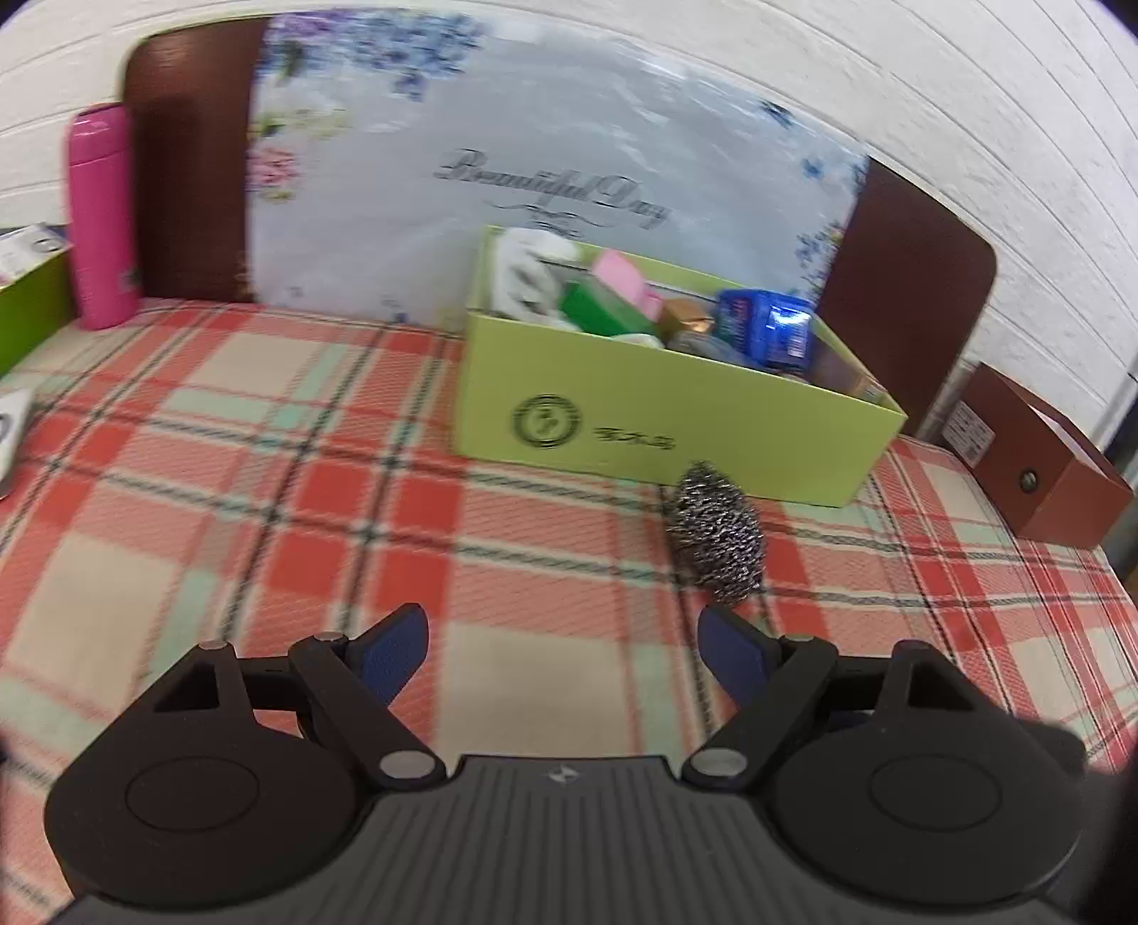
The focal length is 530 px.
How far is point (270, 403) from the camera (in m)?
0.284
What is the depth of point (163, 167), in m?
0.291
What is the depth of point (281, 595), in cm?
20.0
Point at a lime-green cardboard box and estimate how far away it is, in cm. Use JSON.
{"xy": [641, 420], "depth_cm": 27.9}
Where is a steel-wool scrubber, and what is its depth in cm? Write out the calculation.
Position in the image: (715, 534)
Edges: (680, 552), (756, 512)
Size in pixels = √((756 - 680)² + (552 - 512)²) = 86 px
Real size ≈ 4.3 cm
Distance from the camera = focal length · real size / size in pixels = 530 · 4.3 / 86 = 26.5 cm
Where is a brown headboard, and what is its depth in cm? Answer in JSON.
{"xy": [193, 178], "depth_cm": 30.4}
